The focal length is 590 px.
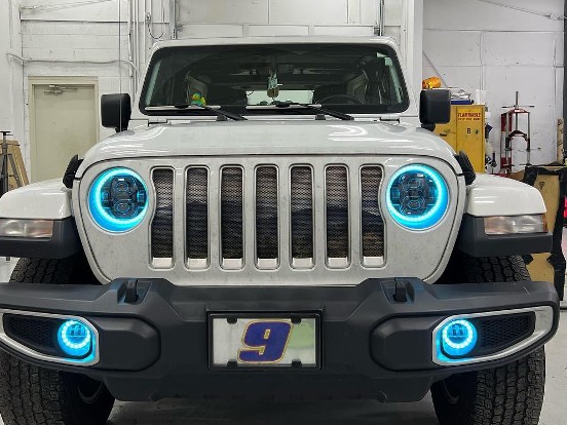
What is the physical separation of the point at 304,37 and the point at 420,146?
1502 millimetres

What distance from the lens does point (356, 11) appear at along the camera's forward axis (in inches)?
394

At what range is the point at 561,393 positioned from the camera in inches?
113

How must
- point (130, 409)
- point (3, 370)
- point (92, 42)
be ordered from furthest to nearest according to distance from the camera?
point (92, 42), point (130, 409), point (3, 370)

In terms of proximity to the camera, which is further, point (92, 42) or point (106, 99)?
point (92, 42)

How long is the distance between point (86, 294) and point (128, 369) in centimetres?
24

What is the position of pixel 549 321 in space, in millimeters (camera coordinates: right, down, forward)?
(761, 312, 1740)

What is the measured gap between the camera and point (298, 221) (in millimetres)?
1782

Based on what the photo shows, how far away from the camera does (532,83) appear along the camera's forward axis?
11.2 metres

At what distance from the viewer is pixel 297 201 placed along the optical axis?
1774mm

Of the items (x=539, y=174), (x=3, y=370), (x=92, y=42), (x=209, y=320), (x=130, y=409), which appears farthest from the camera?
(x=92, y=42)

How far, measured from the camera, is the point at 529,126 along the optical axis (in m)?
11.2

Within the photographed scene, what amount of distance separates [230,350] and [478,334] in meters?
0.70

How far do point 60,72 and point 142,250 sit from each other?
8704mm

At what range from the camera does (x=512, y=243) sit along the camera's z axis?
5.89ft

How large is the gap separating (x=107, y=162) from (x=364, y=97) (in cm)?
152

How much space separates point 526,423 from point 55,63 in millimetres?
9237

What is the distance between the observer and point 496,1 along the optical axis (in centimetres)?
1097

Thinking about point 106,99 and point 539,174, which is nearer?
point 106,99

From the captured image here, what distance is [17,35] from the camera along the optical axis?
30.2ft

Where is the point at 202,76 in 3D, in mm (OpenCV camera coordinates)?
(-415, -700, 3005)

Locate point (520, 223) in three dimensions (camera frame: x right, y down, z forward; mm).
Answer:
(723, 31, 1833)

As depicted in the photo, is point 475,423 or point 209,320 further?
point 475,423
